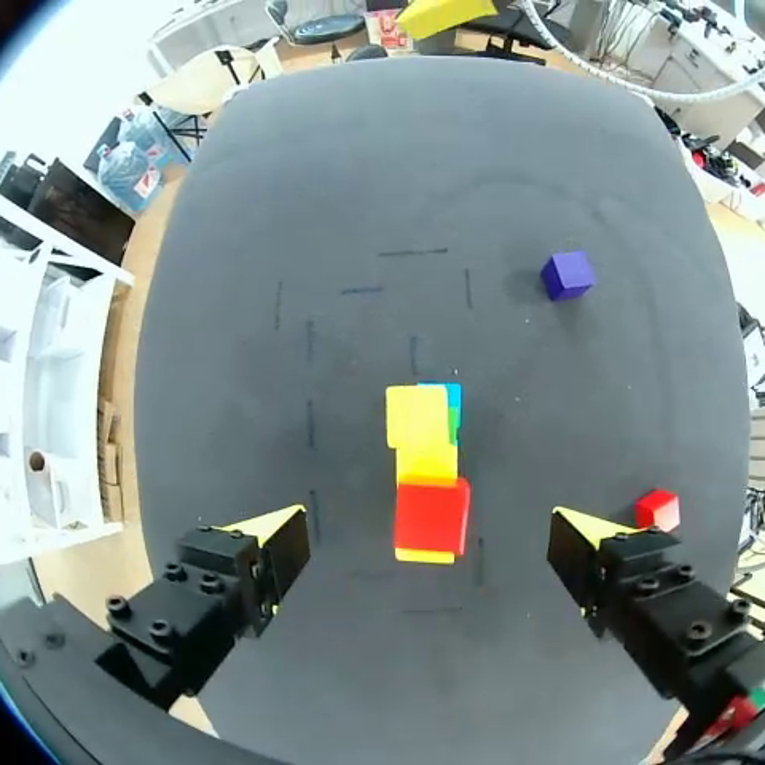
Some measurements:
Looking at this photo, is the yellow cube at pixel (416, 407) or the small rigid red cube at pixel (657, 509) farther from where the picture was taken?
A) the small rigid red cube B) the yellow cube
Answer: A)
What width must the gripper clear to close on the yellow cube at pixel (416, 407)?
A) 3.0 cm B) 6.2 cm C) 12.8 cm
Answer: A)
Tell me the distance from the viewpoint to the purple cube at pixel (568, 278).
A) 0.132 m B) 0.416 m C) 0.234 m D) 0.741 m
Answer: C)
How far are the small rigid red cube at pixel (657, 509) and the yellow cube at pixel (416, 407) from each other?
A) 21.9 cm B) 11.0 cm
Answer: A)
